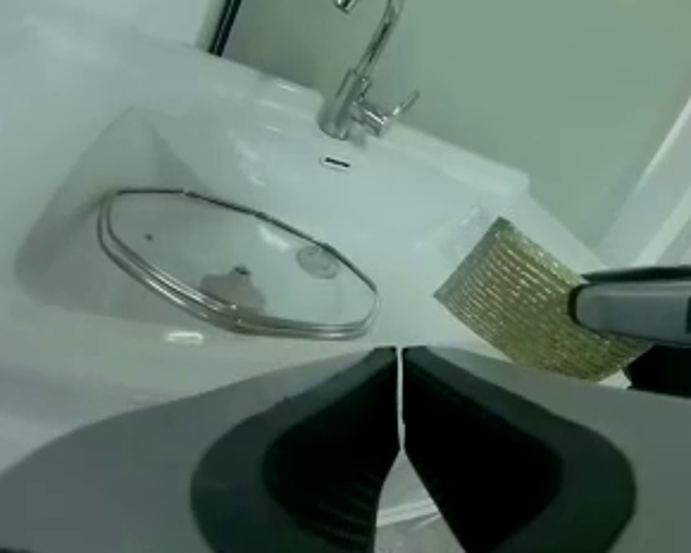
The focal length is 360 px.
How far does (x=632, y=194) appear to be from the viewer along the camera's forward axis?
3.984 feet

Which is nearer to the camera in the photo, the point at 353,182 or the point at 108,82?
the point at 108,82

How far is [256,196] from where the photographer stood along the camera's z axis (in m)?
0.537

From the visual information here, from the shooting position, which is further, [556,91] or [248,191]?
[556,91]

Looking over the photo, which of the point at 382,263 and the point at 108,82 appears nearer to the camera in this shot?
the point at 108,82

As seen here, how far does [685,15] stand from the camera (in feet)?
2.222

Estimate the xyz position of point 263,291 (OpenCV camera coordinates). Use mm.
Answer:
(-103, 21, 463)

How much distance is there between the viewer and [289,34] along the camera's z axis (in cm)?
59.6

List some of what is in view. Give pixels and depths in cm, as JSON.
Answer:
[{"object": "chrome tap", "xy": [370, 56], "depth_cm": 47.8}]

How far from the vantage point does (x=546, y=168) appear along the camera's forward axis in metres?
0.980

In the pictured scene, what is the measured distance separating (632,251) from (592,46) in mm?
941

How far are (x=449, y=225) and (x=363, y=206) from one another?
0.638 ft

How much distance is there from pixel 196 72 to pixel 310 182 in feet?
0.825

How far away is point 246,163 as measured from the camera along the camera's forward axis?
50.5cm

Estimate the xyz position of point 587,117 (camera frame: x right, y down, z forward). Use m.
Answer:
(0.750, -0.458, 0.883)

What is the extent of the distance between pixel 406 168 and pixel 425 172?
0.045 metres

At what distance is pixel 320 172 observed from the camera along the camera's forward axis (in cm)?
54.9

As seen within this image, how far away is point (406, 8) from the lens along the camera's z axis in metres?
0.593
